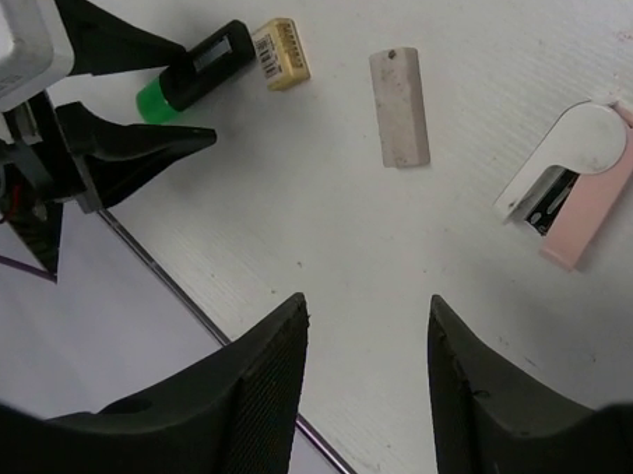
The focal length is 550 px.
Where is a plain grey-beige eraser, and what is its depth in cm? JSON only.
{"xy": [394, 69], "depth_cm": 25.3}
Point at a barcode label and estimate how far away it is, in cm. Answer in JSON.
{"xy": [267, 53], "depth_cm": 29.1}
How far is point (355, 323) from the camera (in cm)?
32.4
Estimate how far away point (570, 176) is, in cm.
21.2
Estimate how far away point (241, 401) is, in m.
0.081
